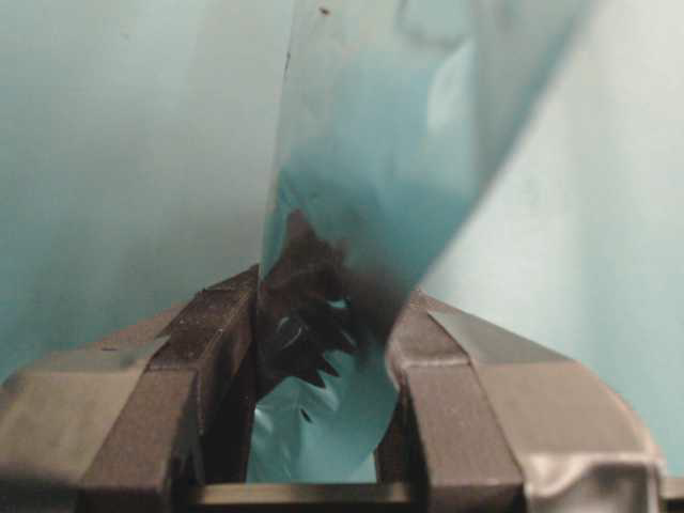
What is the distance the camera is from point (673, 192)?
198 mm

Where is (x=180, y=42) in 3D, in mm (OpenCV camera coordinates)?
(-43, -60, 195)

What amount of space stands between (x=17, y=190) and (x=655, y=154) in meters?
0.180

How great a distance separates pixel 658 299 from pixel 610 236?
21 millimetres

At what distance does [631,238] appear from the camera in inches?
7.45

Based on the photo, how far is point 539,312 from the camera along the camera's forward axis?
0.177m

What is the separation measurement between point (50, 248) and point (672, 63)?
0.644 ft

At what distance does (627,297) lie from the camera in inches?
7.16

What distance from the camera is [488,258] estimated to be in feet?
0.594

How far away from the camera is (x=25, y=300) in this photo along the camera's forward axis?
16.4 cm

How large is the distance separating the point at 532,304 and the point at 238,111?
3.72 inches

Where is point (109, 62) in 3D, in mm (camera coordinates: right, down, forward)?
(-61, -53, 189)

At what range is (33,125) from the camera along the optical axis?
7.07 inches

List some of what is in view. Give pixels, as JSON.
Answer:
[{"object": "foil", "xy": [363, 192]}]

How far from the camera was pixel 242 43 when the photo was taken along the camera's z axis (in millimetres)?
197
